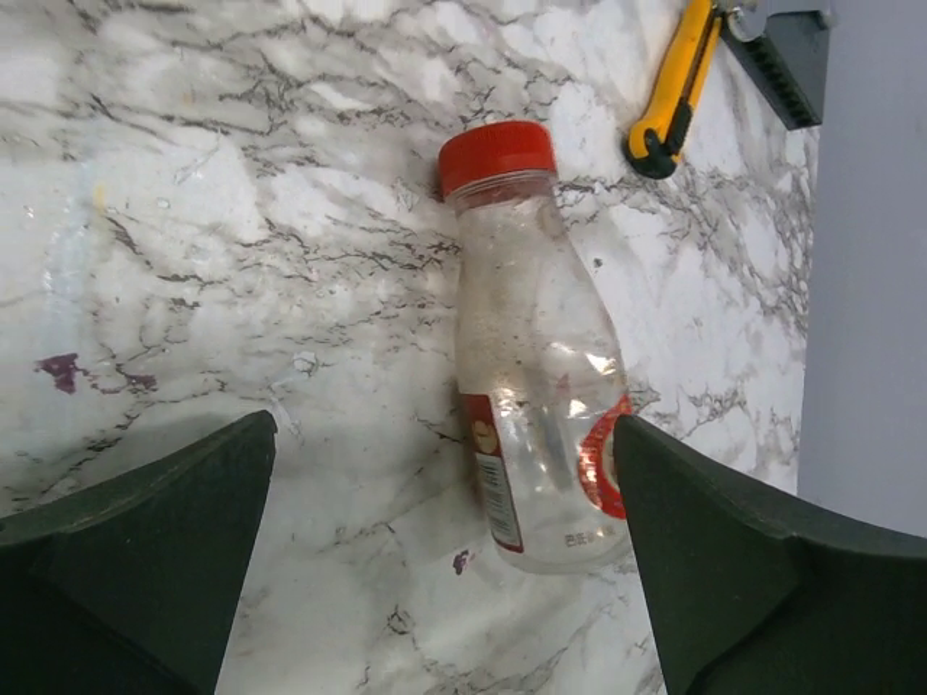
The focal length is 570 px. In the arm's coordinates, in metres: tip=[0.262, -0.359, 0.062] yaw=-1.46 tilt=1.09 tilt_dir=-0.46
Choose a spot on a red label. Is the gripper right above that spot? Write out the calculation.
Red label: pixel (597, 462)
Spot straight below the gripper: (339, 410)
Error right in the picture ≈ 0.055 m
Error up in the picture ≈ -0.016 m
Picture right, in the arm's axes = (cos(yaw), sin(yaw)) = (cos(-1.46), sin(-1.46)) = (0.111, -0.994)
Picture up, in the arm's axes = (-sin(yaw), cos(yaw)) = (0.994, 0.111)
Move = error right · picture right + error up · picture up = 0.055 · (0.111, -0.994) + (-0.016) · (0.994, 0.111) = (-0.010, -0.056) m
Target = tip + move = (0.262, -0.359) + (-0.010, -0.056) = (0.252, -0.415) m
Distance to move = √((-0.010)² + (-0.056)²) = 0.057 m
Lined up (within 0.02 m)? 0.057 ≥ 0.02, so no
